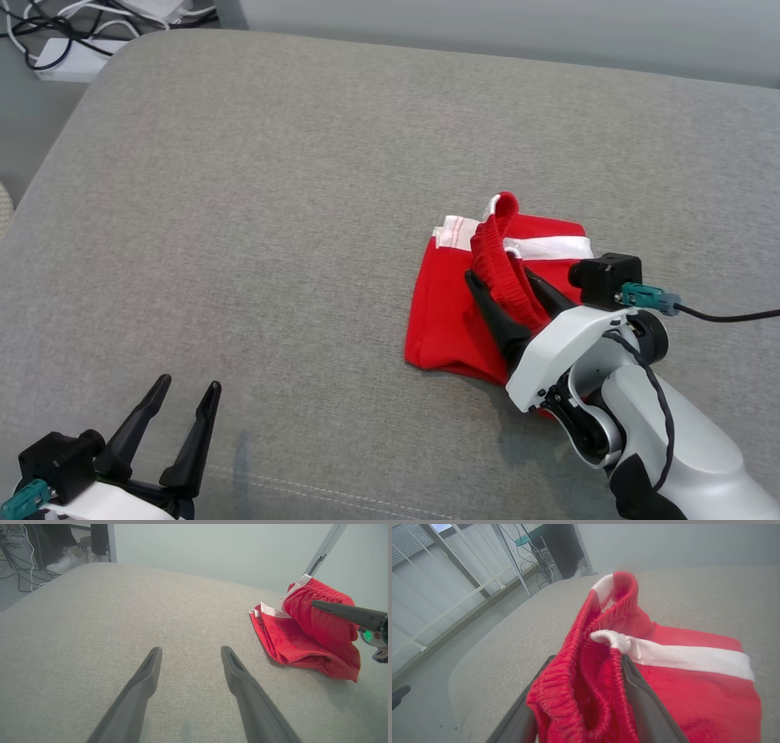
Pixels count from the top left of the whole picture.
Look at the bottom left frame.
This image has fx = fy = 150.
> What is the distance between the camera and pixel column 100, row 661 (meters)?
Pixel column 100, row 661 sits about 0.185m away.
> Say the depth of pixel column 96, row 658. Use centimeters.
It's roughly 18.7cm from the lens.
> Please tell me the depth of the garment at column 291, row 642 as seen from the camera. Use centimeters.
About 25.4cm.
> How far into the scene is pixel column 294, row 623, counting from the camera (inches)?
Maybe 11.4in.
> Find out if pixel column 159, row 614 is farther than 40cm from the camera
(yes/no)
No.
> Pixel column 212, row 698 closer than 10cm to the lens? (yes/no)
No.
